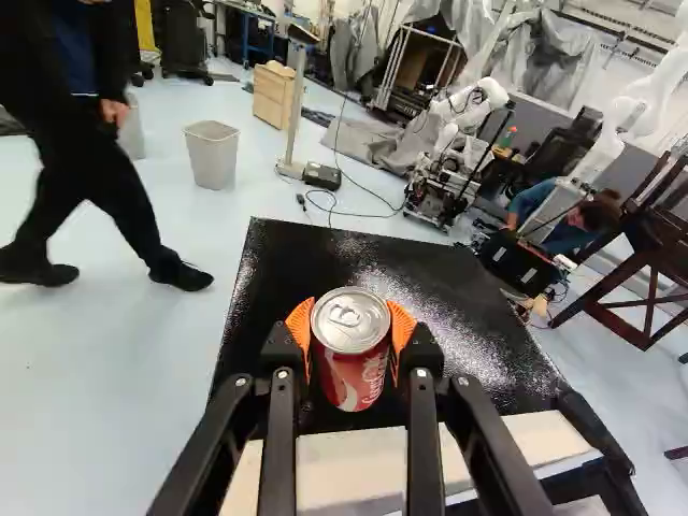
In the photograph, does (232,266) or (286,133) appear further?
(286,133)

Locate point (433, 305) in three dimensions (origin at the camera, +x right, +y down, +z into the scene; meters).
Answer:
(0.128, 0.059, 0.413)

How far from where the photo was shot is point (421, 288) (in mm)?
435

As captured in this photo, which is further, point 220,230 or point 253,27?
point 253,27

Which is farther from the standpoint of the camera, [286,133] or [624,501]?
[286,133]

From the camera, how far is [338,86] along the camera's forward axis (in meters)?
6.606

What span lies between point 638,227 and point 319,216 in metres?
2.082

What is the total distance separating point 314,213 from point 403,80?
4.030 metres

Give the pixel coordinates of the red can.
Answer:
(355, 370)

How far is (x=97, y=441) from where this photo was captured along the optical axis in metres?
0.745

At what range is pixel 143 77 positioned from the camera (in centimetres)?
297.4

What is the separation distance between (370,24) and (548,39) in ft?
17.037

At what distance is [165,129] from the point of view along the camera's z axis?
2354 mm

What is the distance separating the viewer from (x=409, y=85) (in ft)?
14.916

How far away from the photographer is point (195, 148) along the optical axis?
1.678 m

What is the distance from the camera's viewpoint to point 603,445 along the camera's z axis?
29.3cm

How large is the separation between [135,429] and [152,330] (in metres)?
0.376

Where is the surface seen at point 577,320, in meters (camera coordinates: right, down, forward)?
(1.732, 0.404, 1.971)
